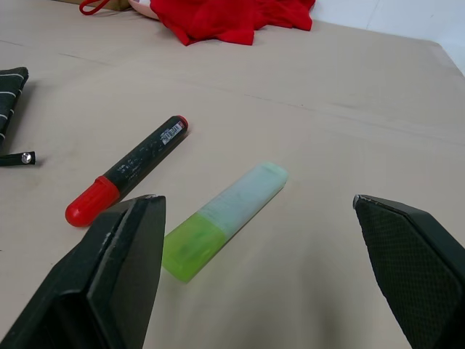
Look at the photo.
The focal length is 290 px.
In reality, the highlighter at x=224, y=220 is 3 cm wide.
The image puts the highlighter at x=224, y=220 at a depth of 17 cm.
